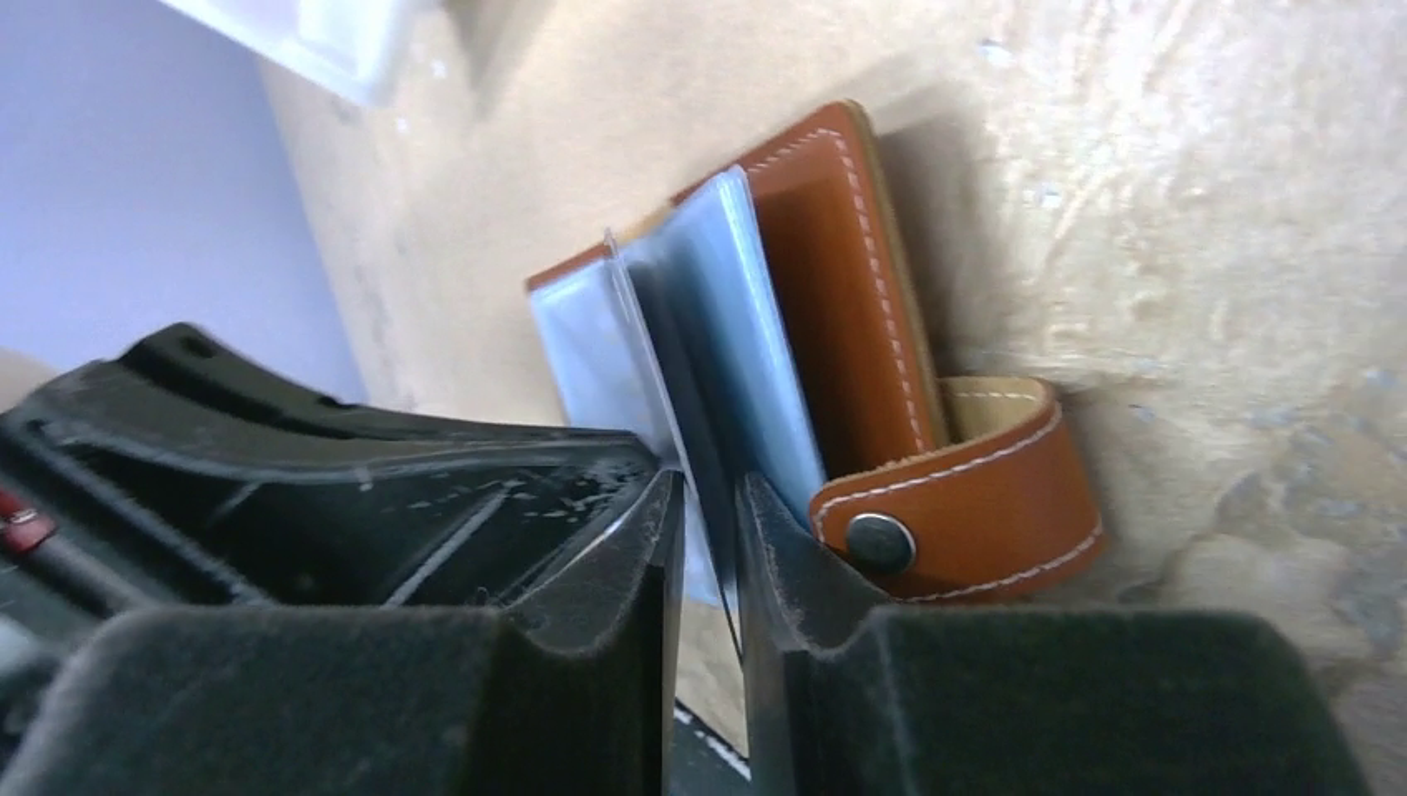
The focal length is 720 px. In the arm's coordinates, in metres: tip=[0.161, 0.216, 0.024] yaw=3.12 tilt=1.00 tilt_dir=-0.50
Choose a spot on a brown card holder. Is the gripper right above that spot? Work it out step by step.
Brown card holder: at (954, 509)
Spot straight below the gripper: (709, 483)
Error right in the picture ≈ 0.059 m
Error up in the picture ≈ 0.030 m, after correcting for the viewing angle (in raw pixels, the point is below the landing spot)
Picture right, in the arm's axes = (cos(yaw), sin(yaw)) = (cos(3.12), sin(3.12)) = (-1.000, 0.022)
Picture up, in the arm's axes = (-sin(yaw), cos(yaw)) = (-0.022, -1.000)
Move = error right × picture right + error up × picture up = 0.059 × (-1.000, 0.022) + 0.030 × (-0.022, -1.000) = (-0.060, -0.029) m
New position = tip + move = (0.161, 0.216) + (-0.060, -0.029) = (0.101, 0.187) m
Length of the move = √((-0.060)² + (-0.029)²) = 0.067 m
Lined up (within 0.02 m)? 0.067 ≥ 0.02, so no
